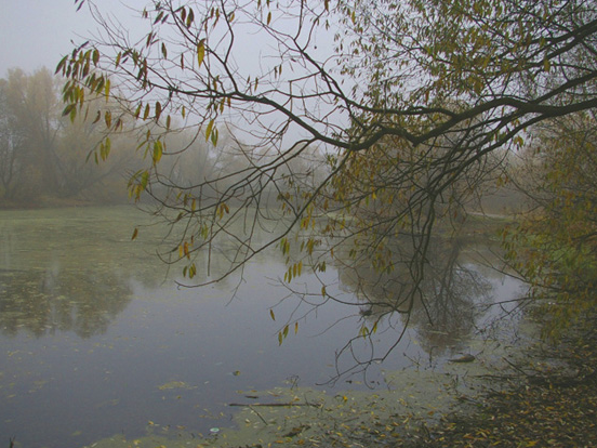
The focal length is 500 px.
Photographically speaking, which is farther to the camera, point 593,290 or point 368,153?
point 593,290

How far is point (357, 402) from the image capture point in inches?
187

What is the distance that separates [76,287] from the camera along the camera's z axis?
8745mm

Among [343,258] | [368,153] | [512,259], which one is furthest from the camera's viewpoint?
[343,258]

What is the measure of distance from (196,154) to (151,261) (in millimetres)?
29130

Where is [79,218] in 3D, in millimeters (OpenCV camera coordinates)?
(-10176, -276, 22490)

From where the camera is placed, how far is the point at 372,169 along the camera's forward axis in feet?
12.3

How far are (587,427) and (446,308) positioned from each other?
4.92 m

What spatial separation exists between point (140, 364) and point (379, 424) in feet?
8.99

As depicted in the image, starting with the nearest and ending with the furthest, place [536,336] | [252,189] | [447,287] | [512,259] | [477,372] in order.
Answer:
[252,189], [512,259], [477,372], [536,336], [447,287]

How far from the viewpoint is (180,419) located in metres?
4.26

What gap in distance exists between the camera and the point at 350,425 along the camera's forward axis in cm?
420

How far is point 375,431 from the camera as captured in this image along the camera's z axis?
13.5 feet

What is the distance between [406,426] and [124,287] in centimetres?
633

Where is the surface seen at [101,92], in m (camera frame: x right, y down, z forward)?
(-0.88, -0.59, 2.17)

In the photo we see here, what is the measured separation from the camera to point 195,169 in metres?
40.0

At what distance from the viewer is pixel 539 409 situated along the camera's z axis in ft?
14.3

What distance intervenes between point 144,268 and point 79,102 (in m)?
9.15

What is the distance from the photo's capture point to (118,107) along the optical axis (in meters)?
2.38

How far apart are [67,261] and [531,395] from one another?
9.79 meters

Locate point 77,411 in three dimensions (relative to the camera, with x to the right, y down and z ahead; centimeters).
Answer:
(-196, 166, 431)

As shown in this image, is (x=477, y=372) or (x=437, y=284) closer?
(x=477, y=372)

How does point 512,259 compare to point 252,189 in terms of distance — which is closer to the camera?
point 252,189
